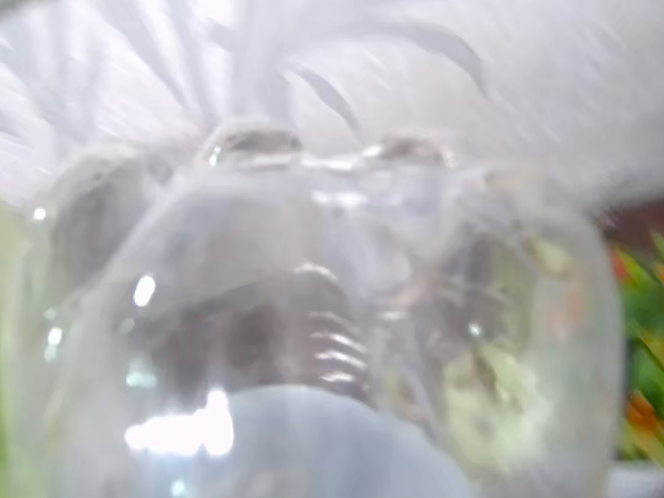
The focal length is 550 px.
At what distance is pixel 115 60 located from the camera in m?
0.489

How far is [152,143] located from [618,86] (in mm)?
448

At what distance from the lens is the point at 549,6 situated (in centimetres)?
46.8

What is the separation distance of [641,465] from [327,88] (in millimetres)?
363

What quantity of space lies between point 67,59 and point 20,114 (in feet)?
0.285

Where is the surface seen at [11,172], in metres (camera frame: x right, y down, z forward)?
(-0.351, -0.078, 0.577)

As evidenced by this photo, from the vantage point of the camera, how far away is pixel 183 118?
537 mm

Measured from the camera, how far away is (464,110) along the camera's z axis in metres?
0.540

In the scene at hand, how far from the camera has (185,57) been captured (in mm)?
489

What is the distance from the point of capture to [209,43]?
0.481m

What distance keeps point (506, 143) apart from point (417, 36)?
0.150 meters

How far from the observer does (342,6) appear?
462mm

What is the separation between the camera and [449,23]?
47.6 cm

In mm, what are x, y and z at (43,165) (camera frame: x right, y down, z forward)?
(-312, -85, 571)
